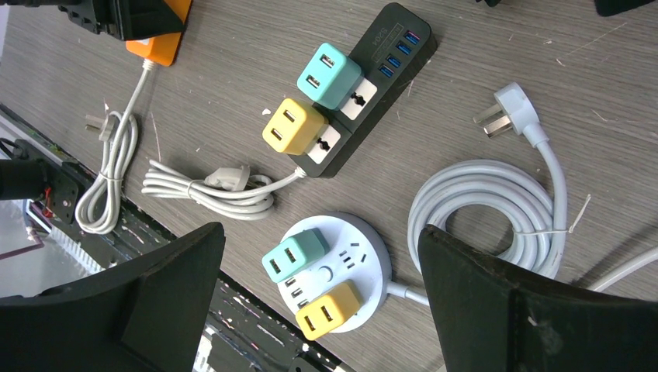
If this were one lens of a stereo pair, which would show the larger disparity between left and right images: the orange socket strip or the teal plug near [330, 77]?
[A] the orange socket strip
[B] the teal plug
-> [B] the teal plug
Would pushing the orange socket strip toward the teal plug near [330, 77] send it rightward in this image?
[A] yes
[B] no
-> [A] yes
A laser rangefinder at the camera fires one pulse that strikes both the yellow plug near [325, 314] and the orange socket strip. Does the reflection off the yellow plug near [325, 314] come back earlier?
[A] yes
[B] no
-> [A] yes
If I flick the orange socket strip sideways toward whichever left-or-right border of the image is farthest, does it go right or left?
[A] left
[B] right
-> [B] right
